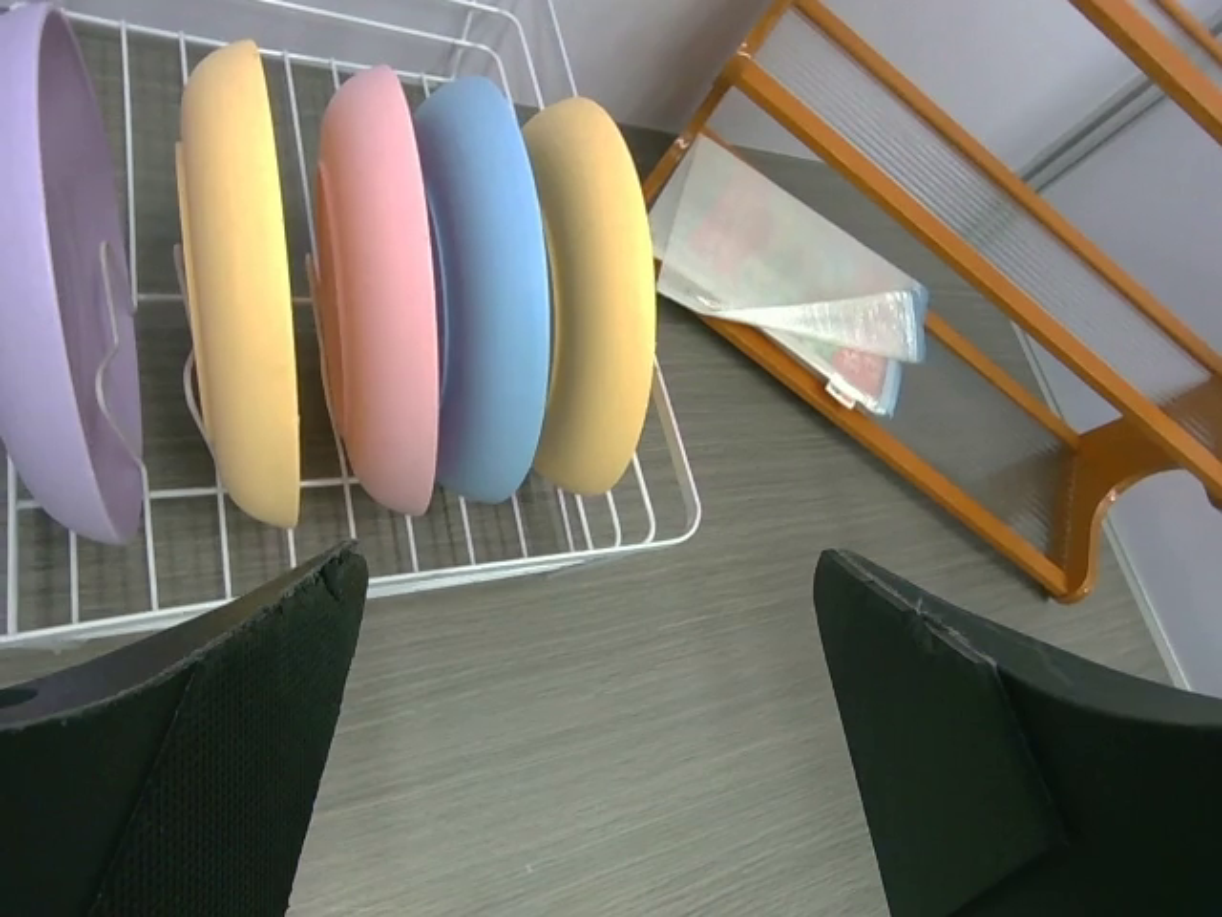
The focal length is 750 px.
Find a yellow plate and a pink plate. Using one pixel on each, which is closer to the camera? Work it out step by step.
Yellow plate: at (231, 211), depth ≈ 22.4 cm
Pink plate: at (375, 297), depth ≈ 25.6 cm
Comparison: 22.4 < 25.6
Closer: yellow plate
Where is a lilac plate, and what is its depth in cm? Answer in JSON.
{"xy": [69, 386], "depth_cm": 21.5}
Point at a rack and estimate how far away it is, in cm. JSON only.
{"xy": [197, 554], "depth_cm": 36.5}
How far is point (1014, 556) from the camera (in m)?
0.61
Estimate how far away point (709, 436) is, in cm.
54.0
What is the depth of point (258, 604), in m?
0.10
